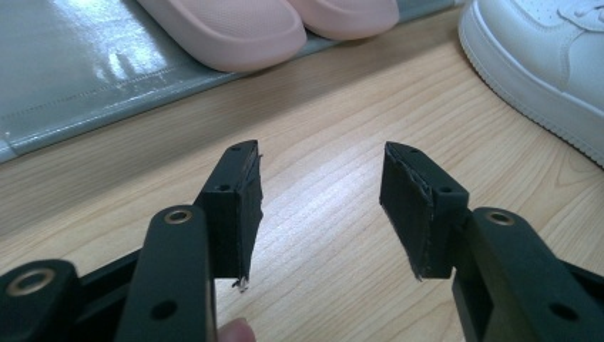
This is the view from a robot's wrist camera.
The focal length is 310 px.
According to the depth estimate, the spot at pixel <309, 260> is 16.7 centimetres from the camera.
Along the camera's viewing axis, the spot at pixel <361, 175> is 20.3 centimetres out.
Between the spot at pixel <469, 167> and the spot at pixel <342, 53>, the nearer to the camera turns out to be the spot at pixel <469, 167>.
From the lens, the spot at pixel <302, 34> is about 22.5 centimetres away.
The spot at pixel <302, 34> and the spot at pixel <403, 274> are 17.5 centimetres apart.
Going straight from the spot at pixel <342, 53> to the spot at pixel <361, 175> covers 12.7 centimetres.
